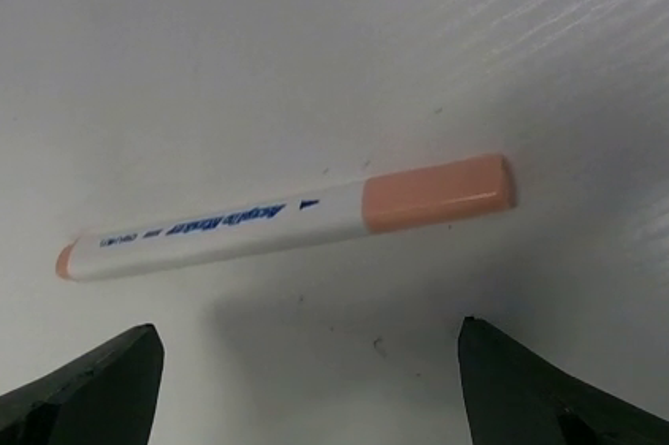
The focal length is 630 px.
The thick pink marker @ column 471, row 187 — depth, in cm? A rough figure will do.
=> 13
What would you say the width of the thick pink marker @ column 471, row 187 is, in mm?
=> 12
